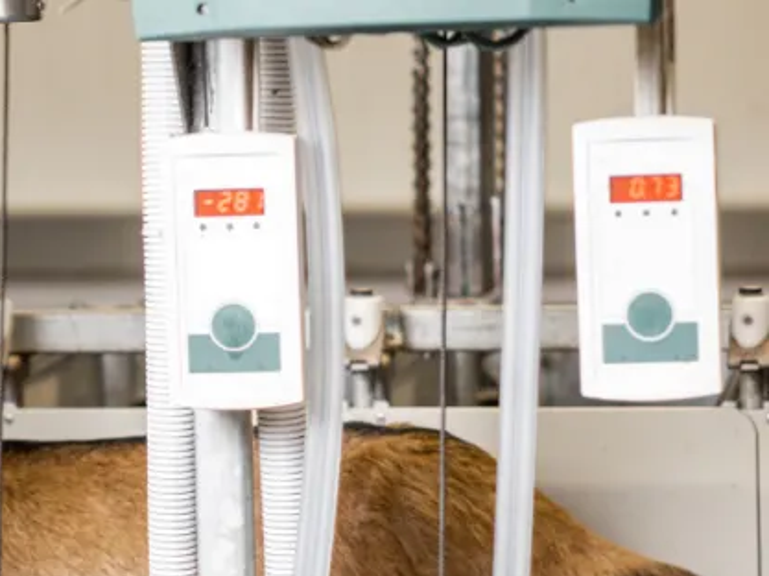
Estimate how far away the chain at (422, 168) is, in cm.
839.2
